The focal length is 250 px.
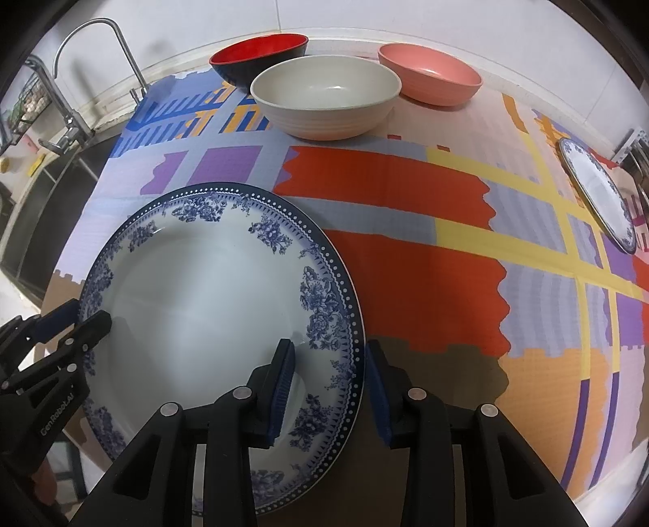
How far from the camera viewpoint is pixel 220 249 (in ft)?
0.48

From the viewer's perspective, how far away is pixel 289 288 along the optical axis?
13.0 cm

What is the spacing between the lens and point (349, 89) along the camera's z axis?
0.19m

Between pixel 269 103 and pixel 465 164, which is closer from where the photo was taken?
pixel 269 103

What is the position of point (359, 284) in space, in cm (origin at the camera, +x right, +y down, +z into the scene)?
(1.8, 0.3, 14.6)

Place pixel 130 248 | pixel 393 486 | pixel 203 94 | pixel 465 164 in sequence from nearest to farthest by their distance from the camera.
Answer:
pixel 393 486 < pixel 130 248 < pixel 465 164 < pixel 203 94

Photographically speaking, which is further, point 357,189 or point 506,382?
point 357,189

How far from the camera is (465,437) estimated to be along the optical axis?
0.06 metres

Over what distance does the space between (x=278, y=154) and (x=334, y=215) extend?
8.1 cm

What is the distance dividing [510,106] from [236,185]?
0.40m

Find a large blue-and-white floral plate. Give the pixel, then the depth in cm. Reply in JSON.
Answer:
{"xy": [202, 292], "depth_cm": 13.9}

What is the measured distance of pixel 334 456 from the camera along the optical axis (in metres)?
0.09

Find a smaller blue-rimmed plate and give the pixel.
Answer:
(596, 190)

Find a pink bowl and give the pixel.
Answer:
(429, 73)

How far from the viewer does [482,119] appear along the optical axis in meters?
0.22

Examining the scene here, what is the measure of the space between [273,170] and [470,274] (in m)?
0.17

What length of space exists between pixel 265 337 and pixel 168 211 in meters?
0.11

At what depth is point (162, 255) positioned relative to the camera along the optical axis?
0.15 m

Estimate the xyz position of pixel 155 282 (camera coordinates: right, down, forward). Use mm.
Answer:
(-117, 2, 141)

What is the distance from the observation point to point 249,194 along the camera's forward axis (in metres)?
0.14
